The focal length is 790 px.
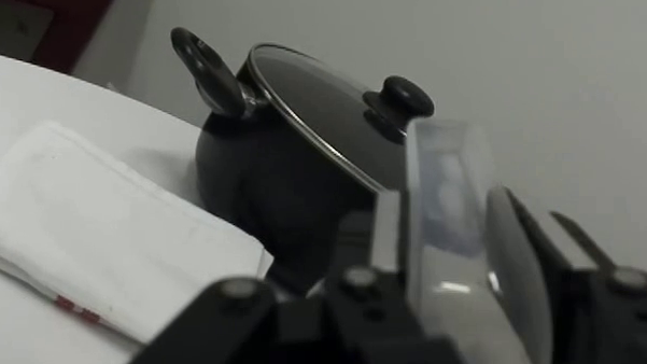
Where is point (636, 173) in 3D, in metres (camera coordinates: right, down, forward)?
(0.331, -0.009, 0.845)

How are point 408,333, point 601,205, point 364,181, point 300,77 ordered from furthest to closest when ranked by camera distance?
point 601,205 > point 300,77 > point 364,181 > point 408,333

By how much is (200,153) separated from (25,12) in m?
0.704

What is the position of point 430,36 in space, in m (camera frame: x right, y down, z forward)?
(0.133, -0.183, 0.984)

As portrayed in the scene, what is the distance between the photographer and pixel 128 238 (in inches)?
17.98

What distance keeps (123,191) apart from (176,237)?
0.044 metres

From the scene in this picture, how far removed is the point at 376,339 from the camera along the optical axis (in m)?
0.108

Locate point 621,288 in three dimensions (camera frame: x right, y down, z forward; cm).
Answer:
(4.8, 1.7, 12.9)

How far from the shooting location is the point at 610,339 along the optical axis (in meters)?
0.118

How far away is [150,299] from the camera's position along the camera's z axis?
433 mm

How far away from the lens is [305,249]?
1.760 ft

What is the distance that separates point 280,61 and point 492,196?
44.4 centimetres

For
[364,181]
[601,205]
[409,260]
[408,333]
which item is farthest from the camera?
[601,205]

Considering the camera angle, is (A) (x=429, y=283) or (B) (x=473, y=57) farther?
(B) (x=473, y=57)

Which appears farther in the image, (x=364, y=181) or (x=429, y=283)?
(x=364, y=181)

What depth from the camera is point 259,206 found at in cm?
54.4

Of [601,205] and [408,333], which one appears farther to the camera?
[601,205]

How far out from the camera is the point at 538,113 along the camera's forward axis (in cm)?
90.5

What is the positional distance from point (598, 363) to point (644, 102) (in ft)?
2.562

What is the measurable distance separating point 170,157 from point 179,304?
0.191 m

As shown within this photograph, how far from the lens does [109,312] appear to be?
1.360ft

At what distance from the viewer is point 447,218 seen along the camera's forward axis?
0.168 meters

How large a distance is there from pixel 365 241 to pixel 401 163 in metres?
0.422
